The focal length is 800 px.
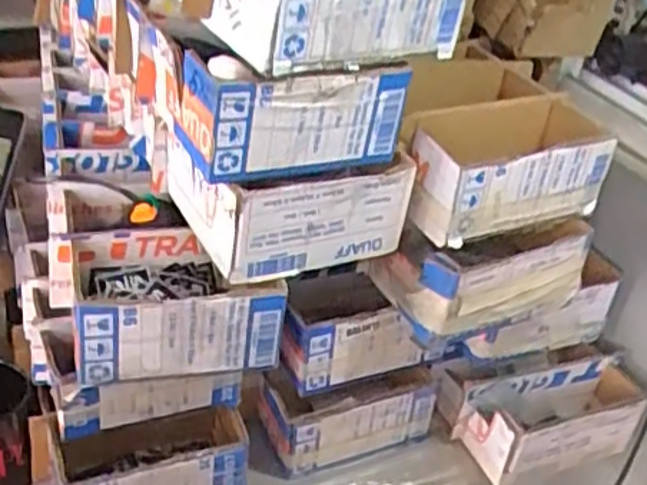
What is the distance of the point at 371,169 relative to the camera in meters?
0.618

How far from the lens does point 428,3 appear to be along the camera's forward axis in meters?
0.537

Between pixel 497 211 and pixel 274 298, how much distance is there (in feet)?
0.635

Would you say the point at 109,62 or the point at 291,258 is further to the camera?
the point at 109,62

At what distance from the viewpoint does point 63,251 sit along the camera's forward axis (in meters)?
0.617

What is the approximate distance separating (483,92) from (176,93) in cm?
32.1

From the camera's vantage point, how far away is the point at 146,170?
74.0 centimetres

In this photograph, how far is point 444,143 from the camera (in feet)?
2.190

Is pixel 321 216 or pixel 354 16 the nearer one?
pixel 354 16

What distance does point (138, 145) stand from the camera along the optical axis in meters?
0.716

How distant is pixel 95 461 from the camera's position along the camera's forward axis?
0.724 m

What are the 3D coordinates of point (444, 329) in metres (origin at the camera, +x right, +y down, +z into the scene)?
(0.099, 0.072, 0.662)

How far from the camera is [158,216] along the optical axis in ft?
2.111

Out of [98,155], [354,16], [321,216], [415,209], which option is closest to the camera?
[354,16]

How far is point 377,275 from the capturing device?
2.305 ft

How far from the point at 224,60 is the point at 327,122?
0.284 feet

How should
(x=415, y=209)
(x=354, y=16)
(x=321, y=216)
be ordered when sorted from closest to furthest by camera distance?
(x=354, y=16) → (x=321, y=216) → (x=415, y=209)

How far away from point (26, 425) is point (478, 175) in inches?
16.90

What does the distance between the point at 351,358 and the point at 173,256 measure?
7.51 inches

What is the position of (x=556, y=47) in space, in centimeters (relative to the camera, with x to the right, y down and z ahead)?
(23.1, -19.4, 80.2)

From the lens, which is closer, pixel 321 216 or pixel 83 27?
pixel 321 216

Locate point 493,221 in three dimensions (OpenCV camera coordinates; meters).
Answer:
(0.136, -0.017, 0.648)

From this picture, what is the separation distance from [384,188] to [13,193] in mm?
415
